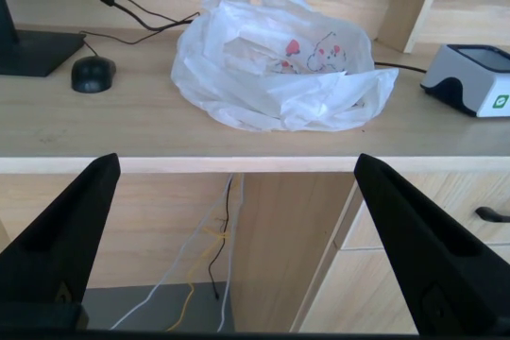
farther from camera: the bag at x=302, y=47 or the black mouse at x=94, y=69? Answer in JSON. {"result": "bag"}
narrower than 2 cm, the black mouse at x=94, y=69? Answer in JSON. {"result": false}
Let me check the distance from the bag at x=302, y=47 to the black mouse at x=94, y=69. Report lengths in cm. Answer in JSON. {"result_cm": 33}
